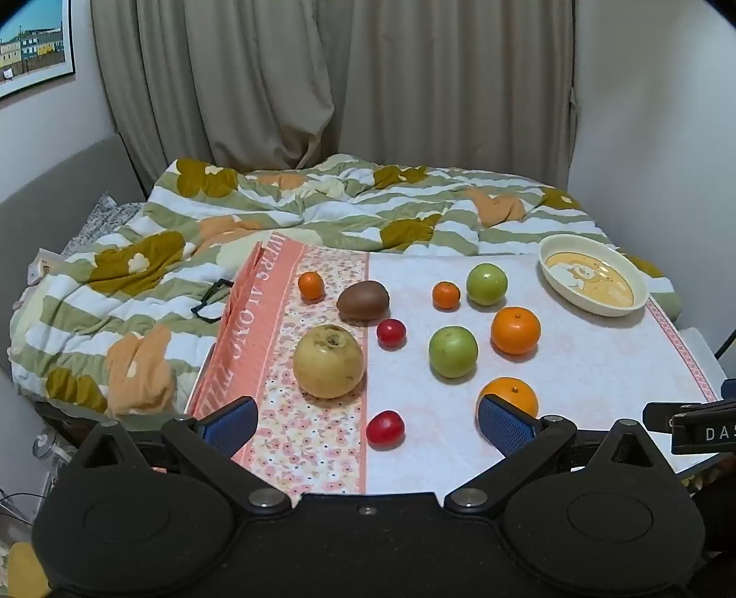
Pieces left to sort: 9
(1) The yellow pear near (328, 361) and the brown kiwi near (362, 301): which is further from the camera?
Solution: The brown kiwi
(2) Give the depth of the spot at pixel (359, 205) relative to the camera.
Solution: 1096 mm
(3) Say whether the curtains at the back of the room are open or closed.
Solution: The curtains are drawn closed.
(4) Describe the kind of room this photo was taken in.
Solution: A bedroom
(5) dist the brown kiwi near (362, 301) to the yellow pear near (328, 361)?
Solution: 116 mm
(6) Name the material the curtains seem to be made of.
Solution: Woven fabric
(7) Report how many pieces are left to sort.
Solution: 9 pieces
